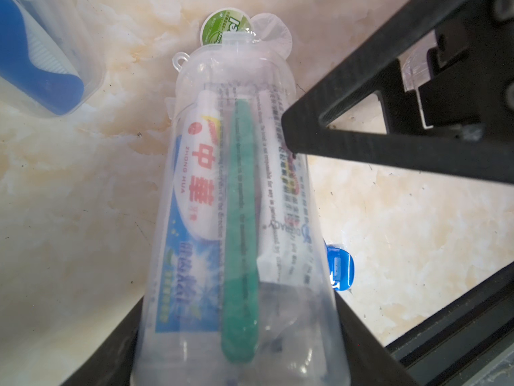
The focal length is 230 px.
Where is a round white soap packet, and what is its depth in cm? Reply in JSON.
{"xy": [270, 29], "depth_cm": 21.3}
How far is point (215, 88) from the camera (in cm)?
10.9
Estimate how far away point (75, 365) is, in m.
0.151
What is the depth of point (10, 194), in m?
0.153
